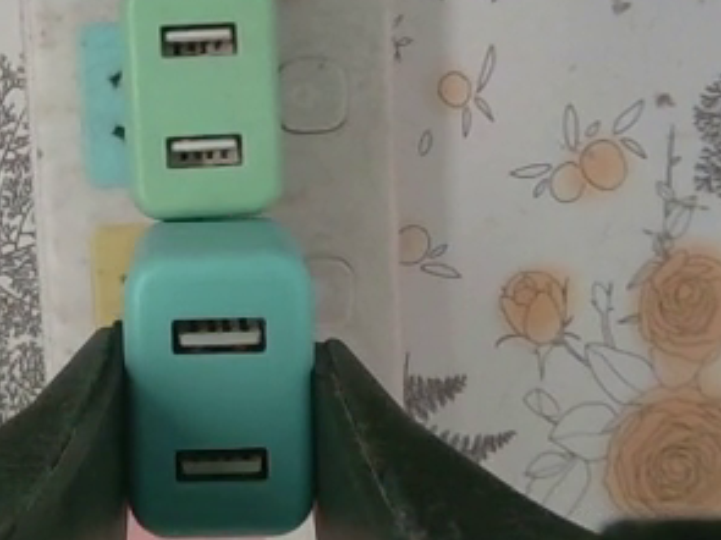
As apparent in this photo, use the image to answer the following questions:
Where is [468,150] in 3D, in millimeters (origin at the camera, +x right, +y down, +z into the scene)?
(26, -30, 241)

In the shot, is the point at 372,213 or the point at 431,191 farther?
the point at 431,191

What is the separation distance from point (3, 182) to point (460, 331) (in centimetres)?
11.8

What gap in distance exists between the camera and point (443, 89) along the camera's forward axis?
0.780 feet

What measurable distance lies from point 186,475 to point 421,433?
42 millimetres

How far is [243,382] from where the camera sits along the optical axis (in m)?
0.130

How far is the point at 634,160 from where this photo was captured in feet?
0.817

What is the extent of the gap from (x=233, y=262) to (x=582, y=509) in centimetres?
16.3

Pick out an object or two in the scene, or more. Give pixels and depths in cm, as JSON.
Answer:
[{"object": "light green plug", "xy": [201, 96], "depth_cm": 15.4}, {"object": "dark teal plug", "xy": [218, 287], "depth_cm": 12.8}]

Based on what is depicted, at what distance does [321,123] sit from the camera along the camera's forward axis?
0.203m

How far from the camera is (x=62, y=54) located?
192 mm

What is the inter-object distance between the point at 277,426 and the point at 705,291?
0.526 ft

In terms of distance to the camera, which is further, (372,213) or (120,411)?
(372,213)

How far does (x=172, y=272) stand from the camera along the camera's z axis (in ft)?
0.419

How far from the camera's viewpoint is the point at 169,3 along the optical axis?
15.1 cm

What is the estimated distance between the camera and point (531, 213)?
24.6 centimetres

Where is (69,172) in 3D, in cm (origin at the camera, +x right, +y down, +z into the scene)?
(-6.1, -2.0, 19.5)

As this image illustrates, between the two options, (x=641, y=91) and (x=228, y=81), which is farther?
(x=641, y=91)
